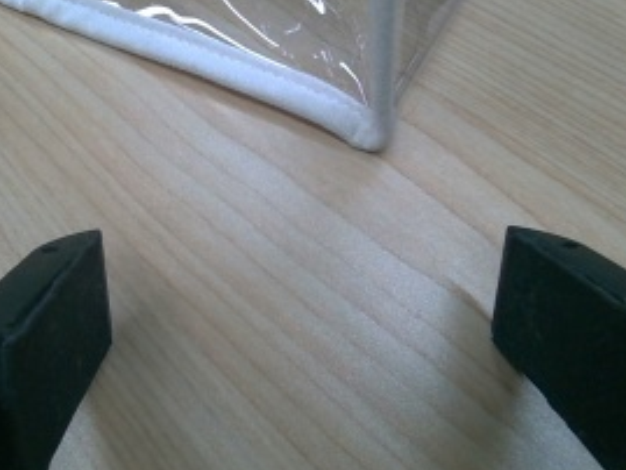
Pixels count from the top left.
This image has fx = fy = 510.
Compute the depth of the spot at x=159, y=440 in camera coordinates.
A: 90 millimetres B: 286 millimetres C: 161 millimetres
A: 90 millimetres
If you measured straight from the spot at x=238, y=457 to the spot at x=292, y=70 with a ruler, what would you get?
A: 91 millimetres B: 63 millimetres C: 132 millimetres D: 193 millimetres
A: 91 millimetres
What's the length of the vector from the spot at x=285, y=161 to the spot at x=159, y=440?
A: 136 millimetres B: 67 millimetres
B: 67 millimetres
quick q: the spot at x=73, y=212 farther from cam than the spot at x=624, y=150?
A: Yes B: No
B: No
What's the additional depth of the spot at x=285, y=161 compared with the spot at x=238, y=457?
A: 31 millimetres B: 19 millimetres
A: 31 millimetres
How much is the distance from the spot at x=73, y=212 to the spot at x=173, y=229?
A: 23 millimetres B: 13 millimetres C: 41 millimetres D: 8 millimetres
A: 23 millimetres
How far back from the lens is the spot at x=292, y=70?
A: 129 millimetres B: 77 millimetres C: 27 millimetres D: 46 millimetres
A: 129 millimetres
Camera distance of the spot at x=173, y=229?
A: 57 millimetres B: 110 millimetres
B: 110 millimetres
